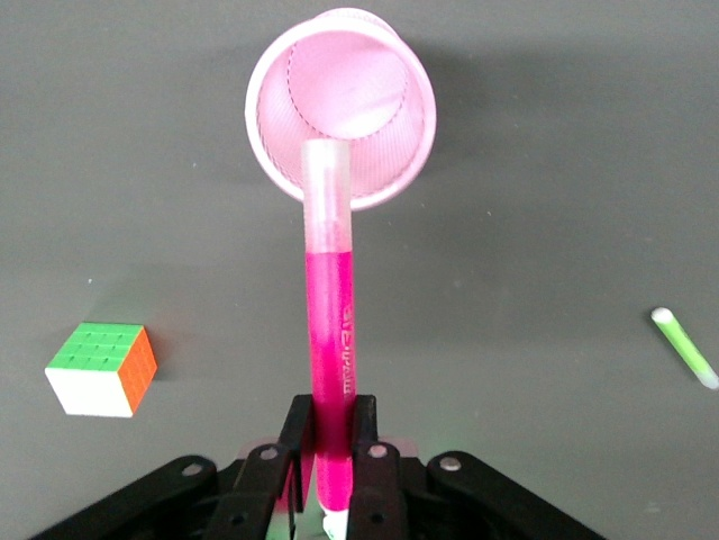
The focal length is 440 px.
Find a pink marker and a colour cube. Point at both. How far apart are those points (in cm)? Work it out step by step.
Pink marker: at (334, 336), depth ≈ 14.2 cm
Colour cube: at (103, 369), depth ≈ 36.3 cm
Gap across the image ≈ 21.7 cm
Depth gap = 36.3 − 14.2 = 22.1 cm
Distance = √(gap across the image² + depth gap²) = √(21.7² + 22.1²) = 31.0 cm
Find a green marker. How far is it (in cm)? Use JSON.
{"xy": [682, 345], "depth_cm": 40.1}
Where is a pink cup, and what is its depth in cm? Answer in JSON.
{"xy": [340, 106], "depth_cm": 28.0}
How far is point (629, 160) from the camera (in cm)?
31.3
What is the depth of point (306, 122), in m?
0.281
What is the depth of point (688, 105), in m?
0.291
